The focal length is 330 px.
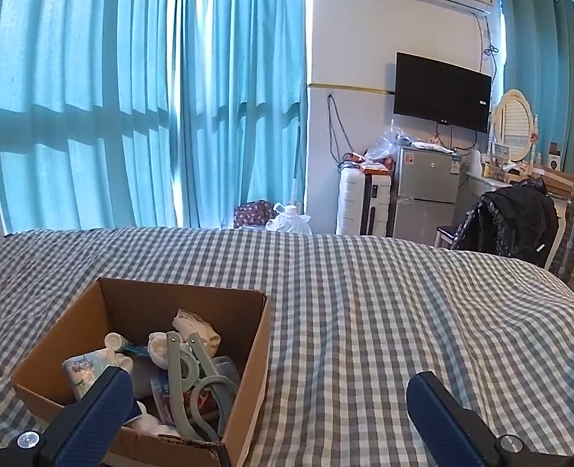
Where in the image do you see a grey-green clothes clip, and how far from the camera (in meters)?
(190, 388), 0.270 meters

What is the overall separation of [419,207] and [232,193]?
133.5 centimetres

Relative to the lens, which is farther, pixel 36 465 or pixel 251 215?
pixel 251 215

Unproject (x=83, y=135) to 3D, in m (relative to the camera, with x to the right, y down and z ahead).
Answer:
(-0.852, -0.445, 1.173)

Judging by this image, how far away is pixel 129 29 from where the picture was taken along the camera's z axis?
1.357 meters

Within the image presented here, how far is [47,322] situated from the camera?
1.304 feet

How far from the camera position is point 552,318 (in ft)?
1.186

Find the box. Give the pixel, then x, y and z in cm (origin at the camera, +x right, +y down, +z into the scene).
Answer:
[163, 446], at (-8.6, 14.7, 18.4)

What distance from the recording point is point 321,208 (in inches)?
92.18

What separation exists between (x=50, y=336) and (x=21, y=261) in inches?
18.92

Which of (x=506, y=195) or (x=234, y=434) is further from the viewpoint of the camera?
(x=506, y=195)

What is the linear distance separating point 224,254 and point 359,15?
2098 millimetres

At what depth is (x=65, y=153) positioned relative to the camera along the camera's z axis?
1.071 metres

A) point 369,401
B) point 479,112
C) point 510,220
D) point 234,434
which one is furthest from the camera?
point 479,112

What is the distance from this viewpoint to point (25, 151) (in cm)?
85.9

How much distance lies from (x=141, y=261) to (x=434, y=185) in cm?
175.2

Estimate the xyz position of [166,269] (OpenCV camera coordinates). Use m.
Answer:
(-0.216, 0.060, 0.561)

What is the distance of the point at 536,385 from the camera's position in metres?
0.280

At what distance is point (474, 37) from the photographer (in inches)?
71.11
